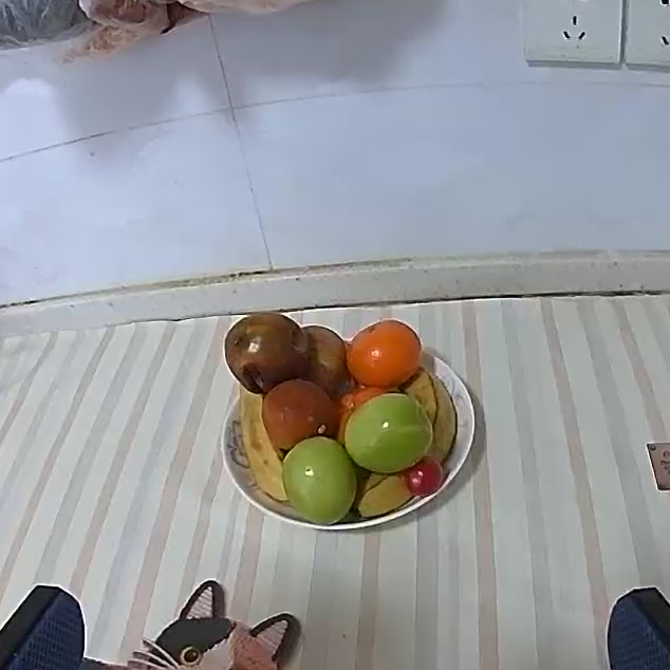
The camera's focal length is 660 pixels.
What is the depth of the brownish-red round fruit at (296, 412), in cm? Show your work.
True span ≈ 5.5 cm
Endpoints: (263, 421), (335, 402)
Span in the image = √((335 - 263)² + (421 - 402)²) = 74 px
Distance = focal length × true span / span in the image = 660 × 5.5 / 74 = 49.1 cm
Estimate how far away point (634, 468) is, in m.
0.500
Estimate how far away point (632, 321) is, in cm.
62.0
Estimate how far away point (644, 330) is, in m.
0.609
